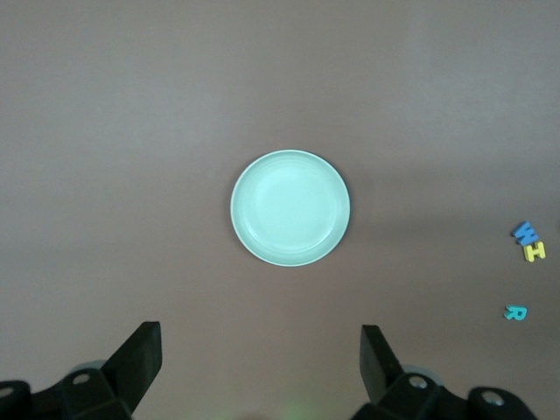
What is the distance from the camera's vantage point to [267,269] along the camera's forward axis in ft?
2.03

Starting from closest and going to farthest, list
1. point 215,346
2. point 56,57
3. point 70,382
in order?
point 70,382
point 56,57
point 215,346

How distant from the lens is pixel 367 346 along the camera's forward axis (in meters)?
0.14

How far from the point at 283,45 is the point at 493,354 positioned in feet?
2.27

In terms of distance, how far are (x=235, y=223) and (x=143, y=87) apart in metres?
0.27

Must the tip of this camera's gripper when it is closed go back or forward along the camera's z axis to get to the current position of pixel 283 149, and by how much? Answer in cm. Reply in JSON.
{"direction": "forward", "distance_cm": 41.0}

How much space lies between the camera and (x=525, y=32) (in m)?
0.54

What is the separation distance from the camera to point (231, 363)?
65.7 centimetres

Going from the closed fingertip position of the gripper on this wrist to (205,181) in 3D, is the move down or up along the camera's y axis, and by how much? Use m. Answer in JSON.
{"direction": "up", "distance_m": 0.118}

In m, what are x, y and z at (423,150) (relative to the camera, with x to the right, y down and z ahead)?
(0.239, -0.109, 0.576)

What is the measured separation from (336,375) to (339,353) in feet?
0.16

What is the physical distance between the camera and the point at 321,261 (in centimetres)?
61.5

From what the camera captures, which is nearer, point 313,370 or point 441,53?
point 441,53

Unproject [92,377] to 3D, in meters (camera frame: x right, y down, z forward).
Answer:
(-0.060, 0.051, 0.105)

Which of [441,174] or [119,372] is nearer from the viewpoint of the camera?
[119,372]

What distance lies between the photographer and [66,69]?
1.791ft

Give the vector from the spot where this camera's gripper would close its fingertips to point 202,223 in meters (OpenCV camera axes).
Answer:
(-0.131, -0.045, 0.435)

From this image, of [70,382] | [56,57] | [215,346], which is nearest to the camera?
[70,382]

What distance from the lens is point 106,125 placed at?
0.56 metres

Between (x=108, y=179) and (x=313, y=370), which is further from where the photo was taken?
(x=313, y=370)

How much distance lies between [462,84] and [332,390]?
609 millimetres

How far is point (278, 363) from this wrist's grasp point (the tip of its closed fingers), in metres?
0.54

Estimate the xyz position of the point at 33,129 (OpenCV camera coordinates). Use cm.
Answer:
(-41.8, -14.2, 56.4)

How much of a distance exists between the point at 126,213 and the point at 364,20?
0.51 m

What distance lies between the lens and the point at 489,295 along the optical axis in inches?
24.85

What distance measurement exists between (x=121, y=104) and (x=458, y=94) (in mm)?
558

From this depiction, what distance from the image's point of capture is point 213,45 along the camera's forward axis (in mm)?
541
